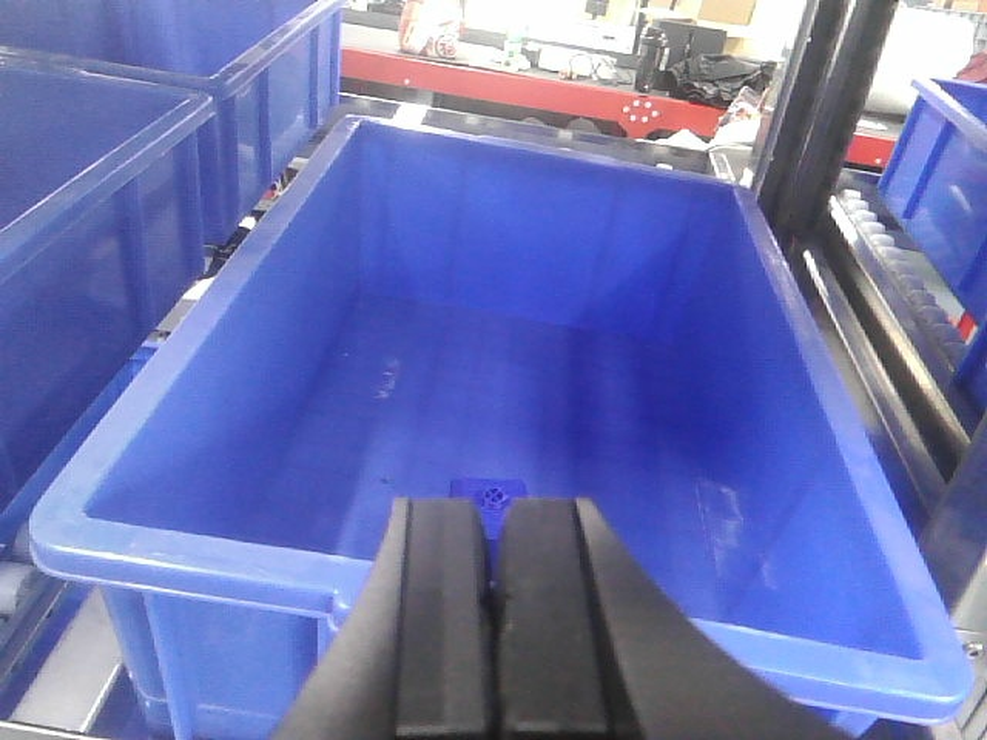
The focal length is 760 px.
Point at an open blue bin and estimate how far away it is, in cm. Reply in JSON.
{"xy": [199, 572], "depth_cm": 27.5}
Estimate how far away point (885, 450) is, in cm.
63.7
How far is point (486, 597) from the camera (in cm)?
9.2
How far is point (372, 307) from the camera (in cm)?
71.8
